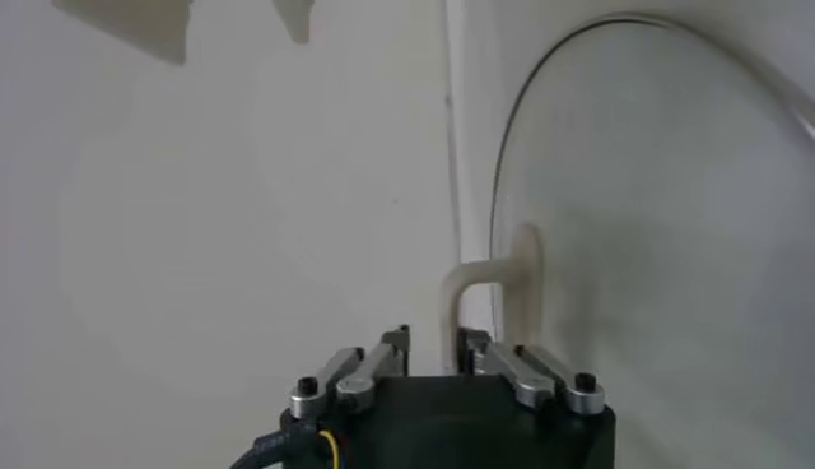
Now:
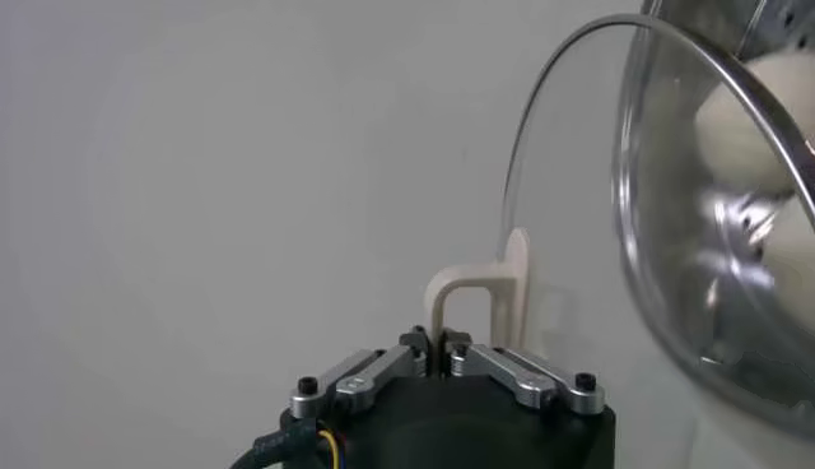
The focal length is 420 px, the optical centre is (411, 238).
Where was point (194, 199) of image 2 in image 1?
out of view
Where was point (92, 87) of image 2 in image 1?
out of view
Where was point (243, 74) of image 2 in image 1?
out of view
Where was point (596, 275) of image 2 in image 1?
[307, 106]
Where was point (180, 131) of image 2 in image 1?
out of view
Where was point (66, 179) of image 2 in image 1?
out of view
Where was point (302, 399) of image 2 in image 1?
on the gripper
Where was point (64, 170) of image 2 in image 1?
out of view
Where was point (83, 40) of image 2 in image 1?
out of view
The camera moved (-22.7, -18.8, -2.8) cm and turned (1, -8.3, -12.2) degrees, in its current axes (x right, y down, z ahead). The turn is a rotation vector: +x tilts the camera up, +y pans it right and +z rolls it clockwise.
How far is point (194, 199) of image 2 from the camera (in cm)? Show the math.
Match in image 1: out of view, so can't triangulate
Depth: about 49.5 cm
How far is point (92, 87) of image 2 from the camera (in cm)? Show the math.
Match in image 1: out of view, so can't triangulate
Depth: about 48.7 cm
